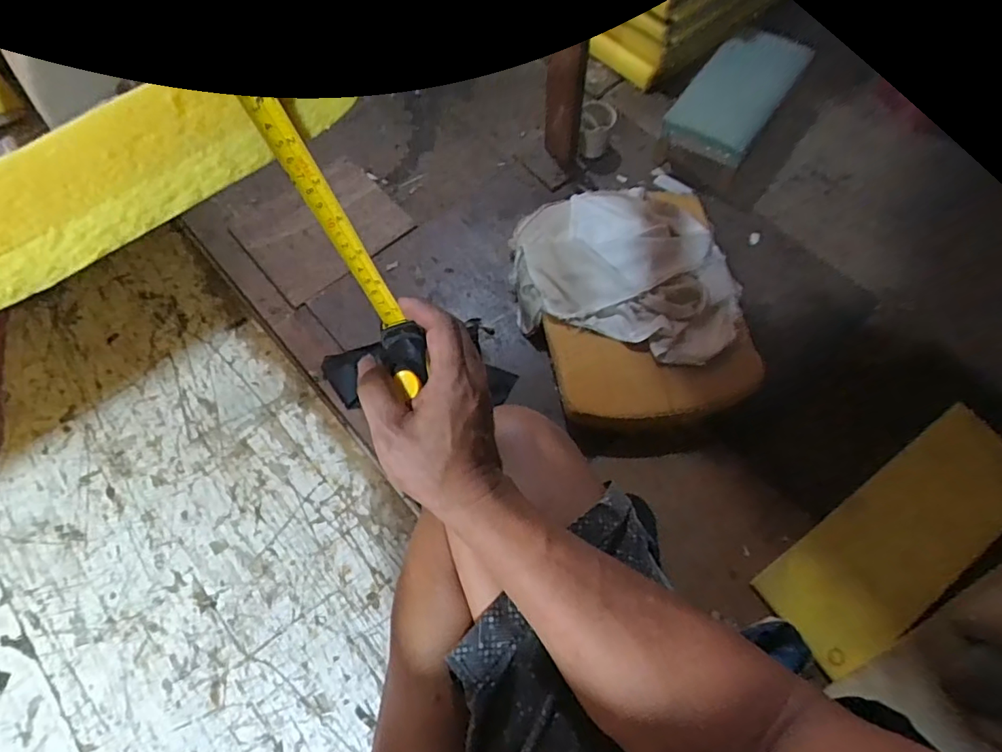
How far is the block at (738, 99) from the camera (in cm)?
157.1
